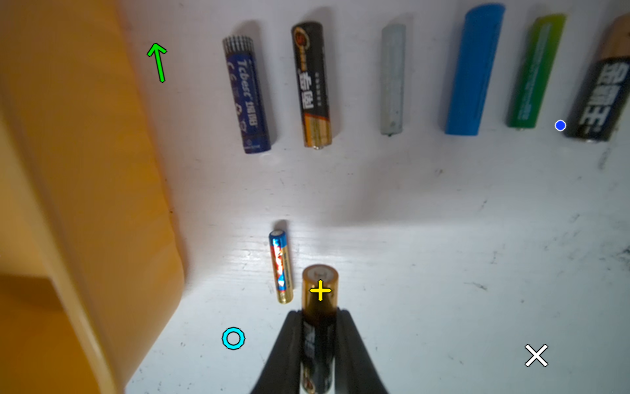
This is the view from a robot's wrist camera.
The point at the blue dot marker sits 10.8 cm from the camera.
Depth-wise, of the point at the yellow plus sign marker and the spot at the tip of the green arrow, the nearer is the point at the yellow plus sign marker.
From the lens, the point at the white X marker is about 14.9 cm away.
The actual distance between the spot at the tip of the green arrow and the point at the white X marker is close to 28.5 cm.
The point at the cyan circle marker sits 15.4 cm from the camera.
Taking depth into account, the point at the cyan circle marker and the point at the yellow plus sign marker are 11.4 cm apart.
